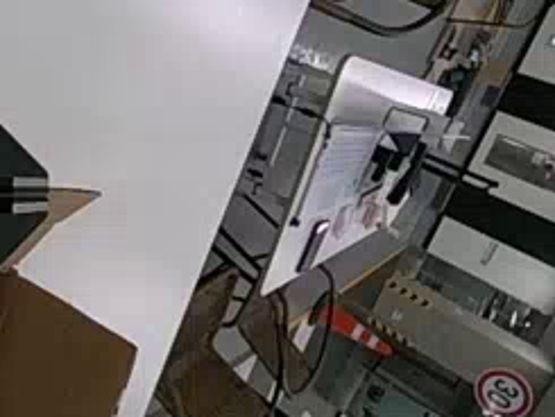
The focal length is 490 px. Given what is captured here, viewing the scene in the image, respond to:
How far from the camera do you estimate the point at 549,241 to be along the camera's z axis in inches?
311.83

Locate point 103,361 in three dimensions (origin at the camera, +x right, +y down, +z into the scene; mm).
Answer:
(-92, 81, 255)

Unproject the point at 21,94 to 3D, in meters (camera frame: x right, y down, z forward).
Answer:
(-0.161, -0.072, 0.296)

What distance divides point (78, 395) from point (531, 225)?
28.667ft

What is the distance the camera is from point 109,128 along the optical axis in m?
0.371

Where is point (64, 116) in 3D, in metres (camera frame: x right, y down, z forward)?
(-0.149, -0.064, 0.331)

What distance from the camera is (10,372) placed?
0.250m

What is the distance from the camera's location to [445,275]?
841.6 cm

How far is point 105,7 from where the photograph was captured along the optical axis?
0.317m

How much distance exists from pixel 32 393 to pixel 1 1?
0.216 meters

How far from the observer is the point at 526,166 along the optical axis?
7.818m

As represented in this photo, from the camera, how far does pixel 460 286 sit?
27.521 ft

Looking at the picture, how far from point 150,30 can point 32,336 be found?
23.2 centimetres

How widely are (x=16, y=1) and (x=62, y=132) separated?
94 millimetres

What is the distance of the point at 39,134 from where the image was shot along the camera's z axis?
319 millimetres

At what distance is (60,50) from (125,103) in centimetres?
7.5

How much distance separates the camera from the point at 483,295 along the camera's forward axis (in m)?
8.484
